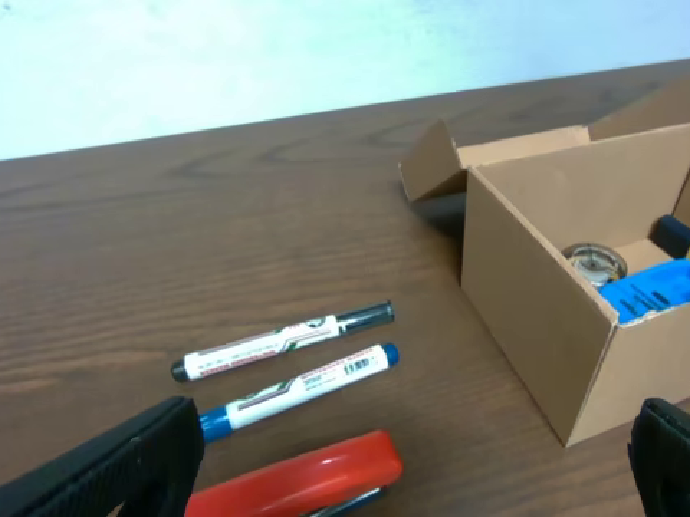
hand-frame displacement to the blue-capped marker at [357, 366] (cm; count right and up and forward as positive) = [-3, -11, +15]
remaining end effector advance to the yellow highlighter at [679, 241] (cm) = 25
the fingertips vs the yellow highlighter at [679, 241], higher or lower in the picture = lower
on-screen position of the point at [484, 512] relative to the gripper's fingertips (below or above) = below
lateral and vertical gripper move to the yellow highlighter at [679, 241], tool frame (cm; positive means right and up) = [+20, -7]
